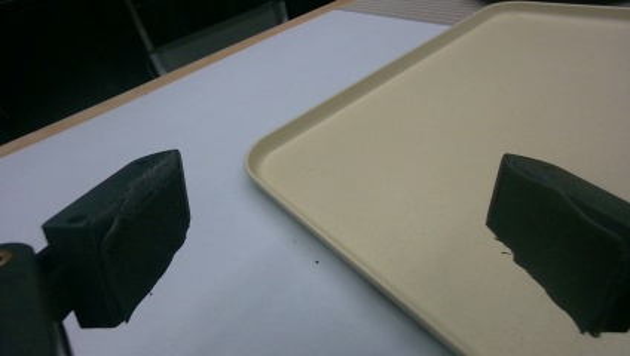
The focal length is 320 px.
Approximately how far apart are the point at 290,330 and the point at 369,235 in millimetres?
65

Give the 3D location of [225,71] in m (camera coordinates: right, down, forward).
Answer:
(-0.115, -0.136, 0.412)

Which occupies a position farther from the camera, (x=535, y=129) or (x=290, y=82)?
(x=290, y=82)

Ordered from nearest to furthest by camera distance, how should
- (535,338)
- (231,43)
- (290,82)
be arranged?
(535,338) → (290,82) → (231,43)

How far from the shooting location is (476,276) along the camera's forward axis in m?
0.154

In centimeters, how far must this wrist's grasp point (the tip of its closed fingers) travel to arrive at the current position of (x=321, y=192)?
10.3

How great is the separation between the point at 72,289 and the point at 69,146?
346 millimetres

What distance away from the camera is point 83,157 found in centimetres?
30.9

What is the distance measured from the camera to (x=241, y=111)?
323 mm

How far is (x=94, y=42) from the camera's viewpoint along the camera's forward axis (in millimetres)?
1358

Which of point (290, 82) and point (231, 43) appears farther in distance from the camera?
point (231, 43)

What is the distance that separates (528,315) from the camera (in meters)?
0.137

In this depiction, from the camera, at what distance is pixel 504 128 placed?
0.760 ft

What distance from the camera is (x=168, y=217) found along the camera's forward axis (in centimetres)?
8.0

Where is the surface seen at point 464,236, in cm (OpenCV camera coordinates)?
(8.0, 3.1, 17.1)

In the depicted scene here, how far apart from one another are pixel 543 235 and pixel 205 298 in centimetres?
15.6

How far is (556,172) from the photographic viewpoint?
0.077m

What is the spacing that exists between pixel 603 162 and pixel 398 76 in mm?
178

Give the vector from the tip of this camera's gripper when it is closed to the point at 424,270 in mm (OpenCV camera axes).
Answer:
(44, 44, 49)

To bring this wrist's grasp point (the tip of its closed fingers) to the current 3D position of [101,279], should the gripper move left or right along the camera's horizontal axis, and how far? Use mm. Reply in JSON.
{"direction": "left", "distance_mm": 50}

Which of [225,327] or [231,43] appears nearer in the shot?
[225,327]

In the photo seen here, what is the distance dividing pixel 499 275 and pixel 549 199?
0.321 ft

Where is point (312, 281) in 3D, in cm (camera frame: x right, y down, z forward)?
(-0.1, 5.4, 16.8)

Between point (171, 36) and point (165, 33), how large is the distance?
33 mm

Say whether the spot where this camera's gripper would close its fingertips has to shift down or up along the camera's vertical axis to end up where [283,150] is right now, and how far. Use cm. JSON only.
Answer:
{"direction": "up", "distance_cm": 2.4}

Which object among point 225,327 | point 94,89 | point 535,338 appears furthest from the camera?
point 94,89

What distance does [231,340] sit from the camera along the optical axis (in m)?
0.152
